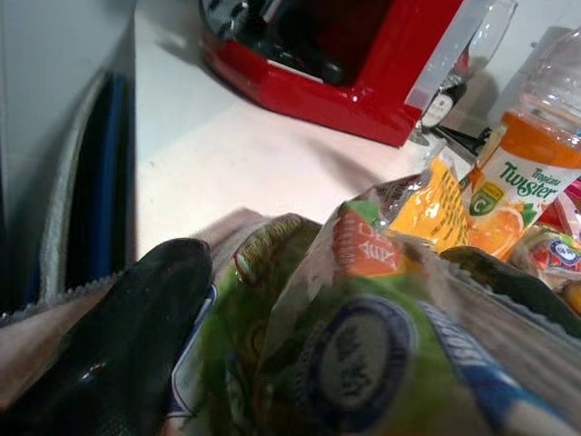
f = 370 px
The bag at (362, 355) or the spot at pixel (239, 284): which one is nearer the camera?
the bag at (362, 355)
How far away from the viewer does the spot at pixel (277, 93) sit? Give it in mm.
about 345 mm
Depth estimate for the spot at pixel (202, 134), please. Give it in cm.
about 26.6 cm
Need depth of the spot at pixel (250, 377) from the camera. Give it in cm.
about 7.9 cm
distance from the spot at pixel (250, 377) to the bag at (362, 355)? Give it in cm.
about 2.9 cm
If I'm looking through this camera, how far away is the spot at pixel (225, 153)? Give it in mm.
about 257 mm
